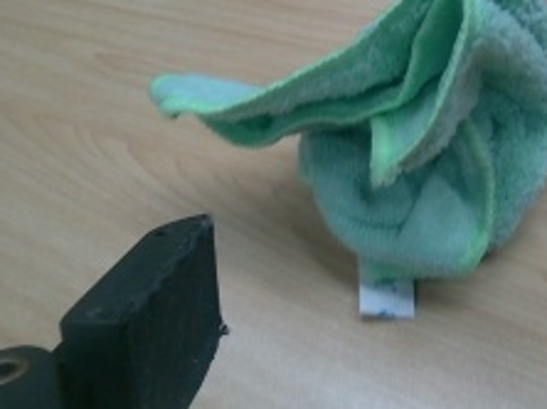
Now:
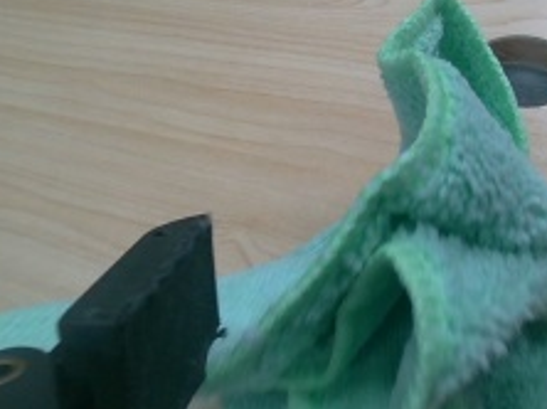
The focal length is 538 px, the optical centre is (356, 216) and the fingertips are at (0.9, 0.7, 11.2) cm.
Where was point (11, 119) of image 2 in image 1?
[137, 19]
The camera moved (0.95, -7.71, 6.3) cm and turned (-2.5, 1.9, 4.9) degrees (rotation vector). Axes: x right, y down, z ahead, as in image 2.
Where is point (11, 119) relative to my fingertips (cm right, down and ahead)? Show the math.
In image 1: (137, 19)
Lens distortion: small
Without the rotation = (137, 19) rotated by (2.5, -1.9, -4.9) degrees = (94, 10)
Disparity in y = 10 - 119 = -109 px
Pixels from centre = 10 - 216 = -206 px
Depth = (focal length * move down - pixels from centre * move ahead) / disparity = (538 * (-7.71) - (-206) * 6.3) / (-109) = (-4147.98 - (-1297.8)) / (-109) = -2850.18 / (-109) = 26.1 cm
Right of the camera ~ -16.9 cm
Down from the camera ~ -4.7 cm
Offset = (right, down, depth) - fingertips = (-16.9, -4.7, 26.1) - (0.9, 0.7, 11.2) = (-17.8, -5.4, 14.9) cm
Between the fingers? no
